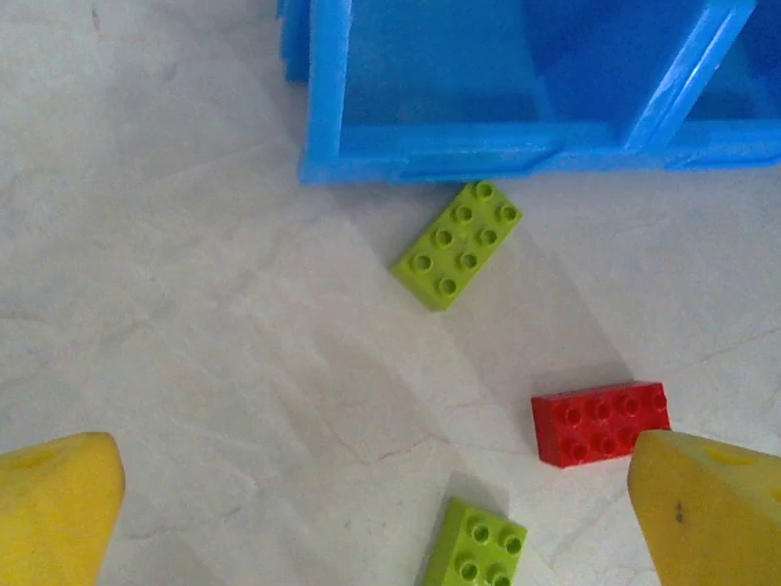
To push the red lego @ <585, 427> off the farther of the photo's left and right edges, which side of it do I poke, left or right? Answer in JSON.
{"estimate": "right"}
If the picture loses rows of pixels from its bottom, does the red lego @ <585, 427> outlast the lime green lego @ <458, 242>? Answer in JSON.
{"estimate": "no"}
With the camera turned upside down around its lens axis, which side of the lime green lego @ <458, 242> would the red lego @ <585, 427> be on, left or right? Answer in JSON.
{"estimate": "left"}
